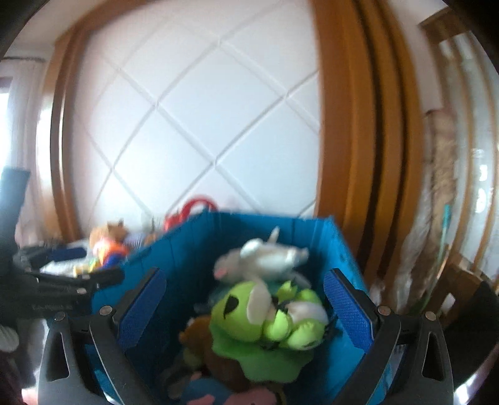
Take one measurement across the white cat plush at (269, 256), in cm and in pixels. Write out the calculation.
True size ≈ 21.8 cm
Edges: (225, 254), (308, 258)
Size in the image = √((308 - 225)² + (258 - 254)²) = 83 px
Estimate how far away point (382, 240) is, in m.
0.677
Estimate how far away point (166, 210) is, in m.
0.900
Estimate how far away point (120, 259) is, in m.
0.587
